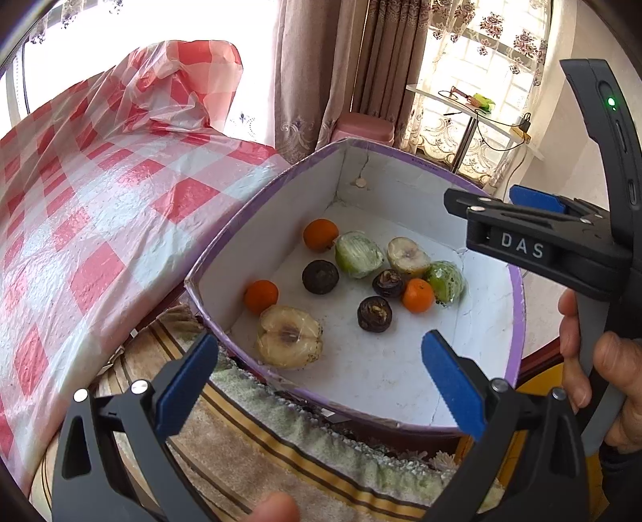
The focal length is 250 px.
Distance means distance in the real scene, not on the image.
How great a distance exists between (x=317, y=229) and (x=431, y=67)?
1522 millimetres

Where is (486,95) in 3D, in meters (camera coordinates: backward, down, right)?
(-1.132, -1.140, 1.135)

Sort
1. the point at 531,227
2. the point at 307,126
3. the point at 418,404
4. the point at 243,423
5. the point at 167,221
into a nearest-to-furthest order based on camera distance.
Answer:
the point at 531,227, the point at 243,423, the point at 167,221, the point at 418,404, the point at 307,126

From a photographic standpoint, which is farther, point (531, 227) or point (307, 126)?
point (307, 126)

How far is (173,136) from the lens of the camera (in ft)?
0.983

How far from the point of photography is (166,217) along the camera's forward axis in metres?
0.188

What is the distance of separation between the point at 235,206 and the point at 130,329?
13.3 centimetres

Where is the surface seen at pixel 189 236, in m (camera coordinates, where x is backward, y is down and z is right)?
(-0.176, -0.020, -0.104)

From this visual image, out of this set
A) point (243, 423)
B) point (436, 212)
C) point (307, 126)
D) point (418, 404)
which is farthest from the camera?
point (307, 126)

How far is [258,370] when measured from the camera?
118 mm

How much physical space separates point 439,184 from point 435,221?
62mm

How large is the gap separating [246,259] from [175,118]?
260 mm

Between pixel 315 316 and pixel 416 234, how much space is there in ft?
0.719

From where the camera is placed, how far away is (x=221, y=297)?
20.5cm

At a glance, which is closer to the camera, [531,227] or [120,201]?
[531,227]

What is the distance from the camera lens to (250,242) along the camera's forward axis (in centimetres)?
22.3

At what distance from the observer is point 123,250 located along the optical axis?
16.0 centimetres

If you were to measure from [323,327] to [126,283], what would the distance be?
7.70 inches

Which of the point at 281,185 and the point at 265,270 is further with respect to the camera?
the point at 265,270

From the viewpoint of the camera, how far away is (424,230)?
0.368m

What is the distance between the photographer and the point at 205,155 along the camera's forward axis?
0.260 meters

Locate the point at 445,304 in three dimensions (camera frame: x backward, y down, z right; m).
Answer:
(-0.289, 0.056, 0.162)

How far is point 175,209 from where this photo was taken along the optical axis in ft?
0.638
